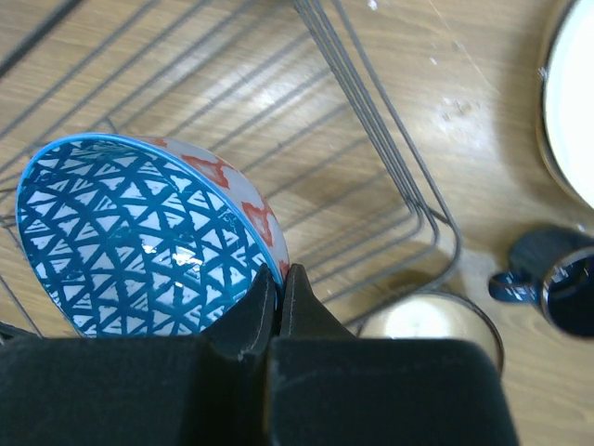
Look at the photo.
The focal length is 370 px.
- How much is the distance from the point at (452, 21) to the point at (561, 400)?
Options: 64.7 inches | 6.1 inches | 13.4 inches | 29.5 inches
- 13.4 inches
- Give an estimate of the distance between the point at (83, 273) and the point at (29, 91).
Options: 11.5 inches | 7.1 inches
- 11.5 inches
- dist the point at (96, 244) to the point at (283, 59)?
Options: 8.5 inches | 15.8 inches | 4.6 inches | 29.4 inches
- 8.5 inches
